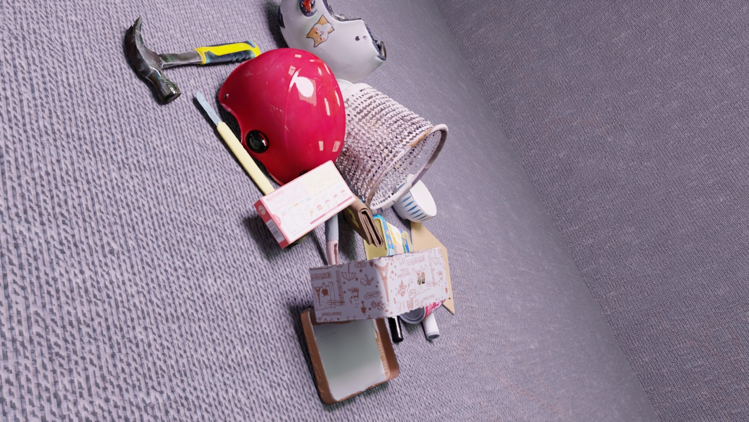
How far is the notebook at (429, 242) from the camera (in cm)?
122.8
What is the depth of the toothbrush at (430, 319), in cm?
108.8
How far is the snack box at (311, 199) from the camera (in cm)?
80.6
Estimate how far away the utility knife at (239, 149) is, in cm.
83.1
